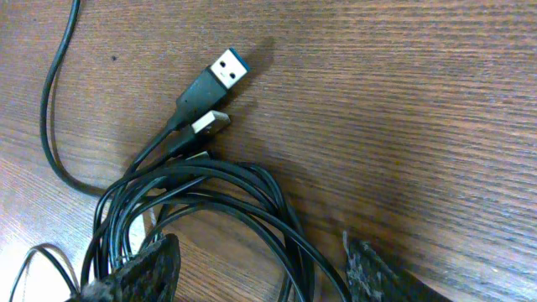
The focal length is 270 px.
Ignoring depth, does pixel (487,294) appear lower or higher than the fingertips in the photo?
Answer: lower
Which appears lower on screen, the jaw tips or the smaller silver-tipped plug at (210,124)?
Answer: the jaw tips
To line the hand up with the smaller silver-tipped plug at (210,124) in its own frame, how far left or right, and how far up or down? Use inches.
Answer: left by 1.0 inches and up by 1.2 inches
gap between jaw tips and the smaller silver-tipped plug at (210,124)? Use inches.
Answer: 2.3 inches
